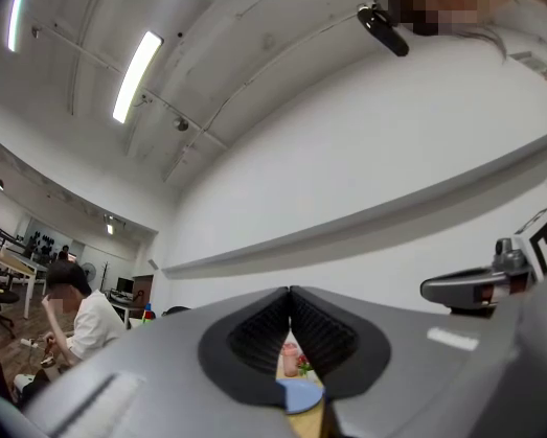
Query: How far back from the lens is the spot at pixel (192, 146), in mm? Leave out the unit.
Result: 2090
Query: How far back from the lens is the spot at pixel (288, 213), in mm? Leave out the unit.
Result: 885
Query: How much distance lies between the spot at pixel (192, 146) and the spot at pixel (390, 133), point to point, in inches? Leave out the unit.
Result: 95.5
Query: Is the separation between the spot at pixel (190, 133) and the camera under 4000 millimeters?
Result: Yes.
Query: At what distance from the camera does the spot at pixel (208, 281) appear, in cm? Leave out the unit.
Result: 147.6
